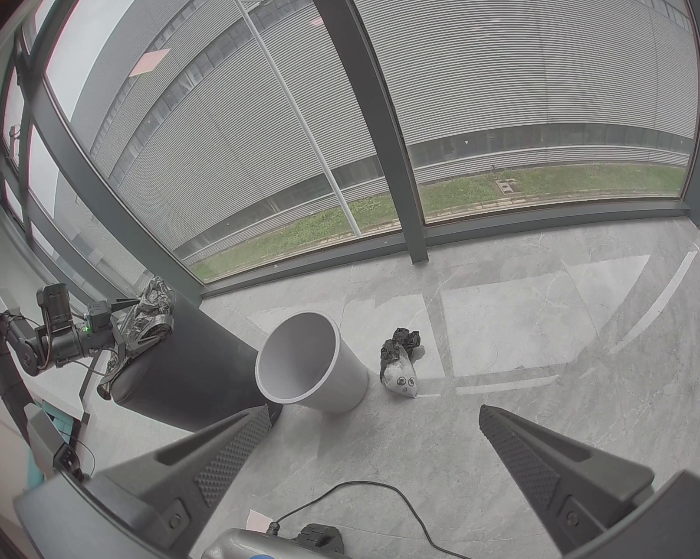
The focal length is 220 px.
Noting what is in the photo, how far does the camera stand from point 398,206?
2.273 ft

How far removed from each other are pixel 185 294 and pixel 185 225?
552mm

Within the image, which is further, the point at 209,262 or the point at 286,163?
the point at 209,262

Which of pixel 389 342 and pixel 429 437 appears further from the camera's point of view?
pixel 389 342

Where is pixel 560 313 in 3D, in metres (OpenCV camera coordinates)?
(0.610, 0.088, 0.479)

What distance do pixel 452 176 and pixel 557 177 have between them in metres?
0.427

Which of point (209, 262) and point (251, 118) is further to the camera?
point (209, 262)

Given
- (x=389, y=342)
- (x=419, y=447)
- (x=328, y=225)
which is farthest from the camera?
(x=328, y=225)

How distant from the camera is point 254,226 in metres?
0.993

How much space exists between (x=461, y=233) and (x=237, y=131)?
0.901m

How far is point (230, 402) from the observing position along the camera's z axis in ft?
1.620

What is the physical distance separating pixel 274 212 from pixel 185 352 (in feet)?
2.204

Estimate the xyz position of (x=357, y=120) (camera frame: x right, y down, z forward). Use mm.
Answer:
(15, -487, 608)

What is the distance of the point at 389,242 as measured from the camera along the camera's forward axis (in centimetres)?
93.0

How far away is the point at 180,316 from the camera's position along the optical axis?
0.441 meters

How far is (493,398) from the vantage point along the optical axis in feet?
1.416

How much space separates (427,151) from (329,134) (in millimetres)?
321

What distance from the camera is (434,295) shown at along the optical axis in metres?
0.720

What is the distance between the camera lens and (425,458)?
409 millimetres

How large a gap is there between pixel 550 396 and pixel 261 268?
134.8 cm

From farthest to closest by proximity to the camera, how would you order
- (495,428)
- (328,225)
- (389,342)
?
(328,225) > (389,342) > (495,428)

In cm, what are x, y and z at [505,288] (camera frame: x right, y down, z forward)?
(49.8, 2.2, 62.0)

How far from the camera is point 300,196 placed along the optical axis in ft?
2.793
